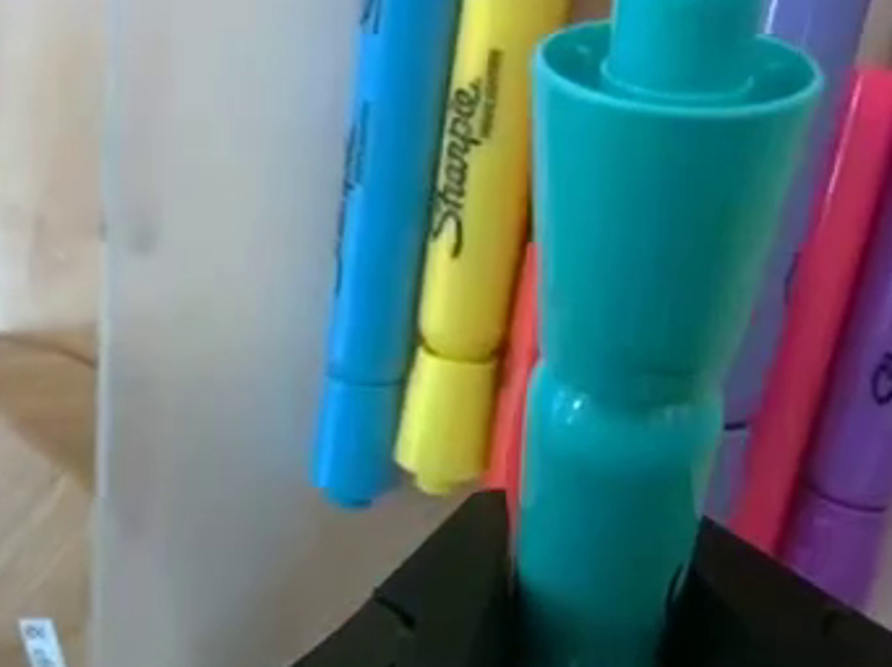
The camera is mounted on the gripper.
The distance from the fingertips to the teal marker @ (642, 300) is 5.2 centimeters.
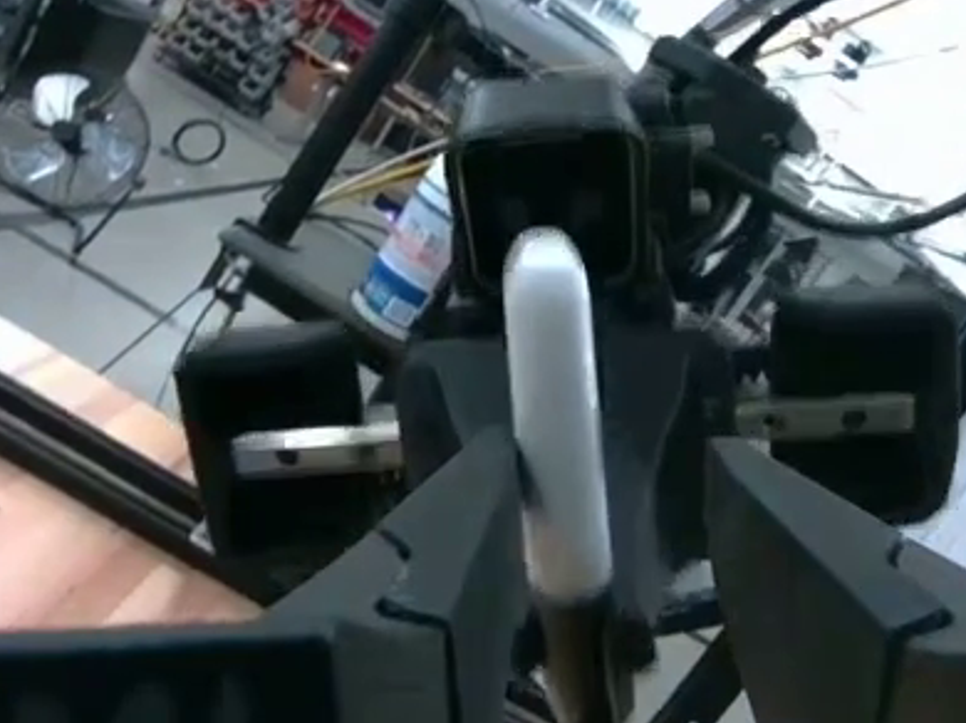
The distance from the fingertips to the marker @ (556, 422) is 1.1 centimeters.
